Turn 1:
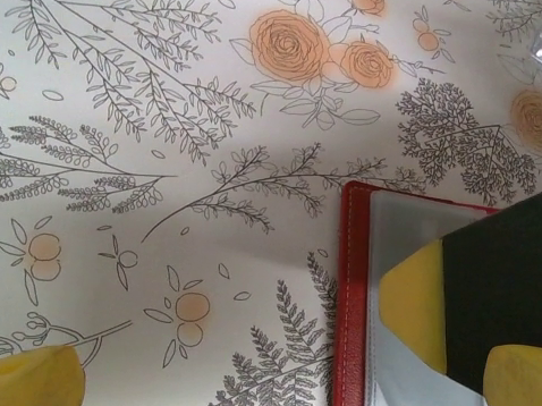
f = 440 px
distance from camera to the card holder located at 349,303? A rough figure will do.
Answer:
approx. 18 cm
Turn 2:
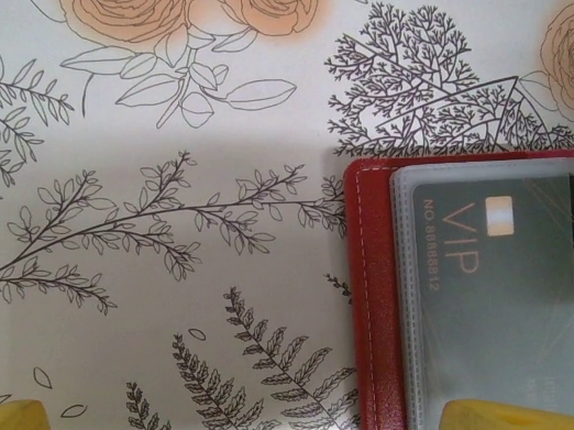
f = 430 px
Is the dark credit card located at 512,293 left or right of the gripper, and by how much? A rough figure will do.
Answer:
right: 7 cm
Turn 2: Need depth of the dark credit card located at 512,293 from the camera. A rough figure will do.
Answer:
approx. 12 cm
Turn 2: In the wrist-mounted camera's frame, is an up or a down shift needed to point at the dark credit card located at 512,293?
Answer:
up
